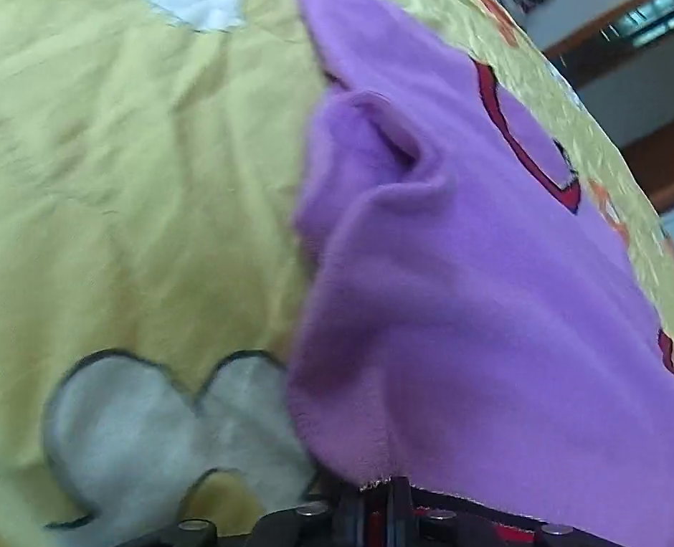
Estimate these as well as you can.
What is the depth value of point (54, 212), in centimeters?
12.6
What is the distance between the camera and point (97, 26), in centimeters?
16.3
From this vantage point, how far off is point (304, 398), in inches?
6.1
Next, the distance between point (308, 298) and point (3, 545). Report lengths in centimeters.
11.5
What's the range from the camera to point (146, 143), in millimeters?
157
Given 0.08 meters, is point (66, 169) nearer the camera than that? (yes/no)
no
